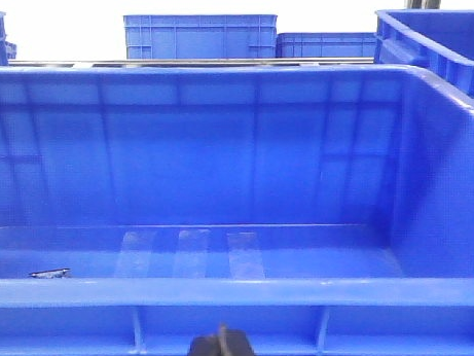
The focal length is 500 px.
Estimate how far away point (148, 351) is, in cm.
17.1
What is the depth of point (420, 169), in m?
0.402
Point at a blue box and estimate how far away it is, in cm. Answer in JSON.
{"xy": [465, 44], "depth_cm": 72.9}
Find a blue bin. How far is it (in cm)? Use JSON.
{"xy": [195, 35], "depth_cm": 103.2}
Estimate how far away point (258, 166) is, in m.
0.455
